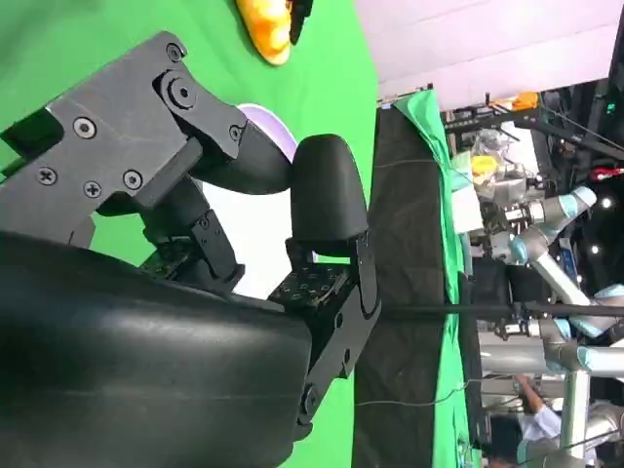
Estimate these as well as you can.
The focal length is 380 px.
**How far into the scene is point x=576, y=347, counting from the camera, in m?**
1.030 metres.

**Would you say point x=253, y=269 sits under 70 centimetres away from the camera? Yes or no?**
Yes.

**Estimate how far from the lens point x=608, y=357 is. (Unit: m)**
1.008 metres.

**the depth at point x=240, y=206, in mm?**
349 millimetres.

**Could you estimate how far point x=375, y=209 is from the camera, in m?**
1.212 metres.

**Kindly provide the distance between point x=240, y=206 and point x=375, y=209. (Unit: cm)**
90.5 centimetres.

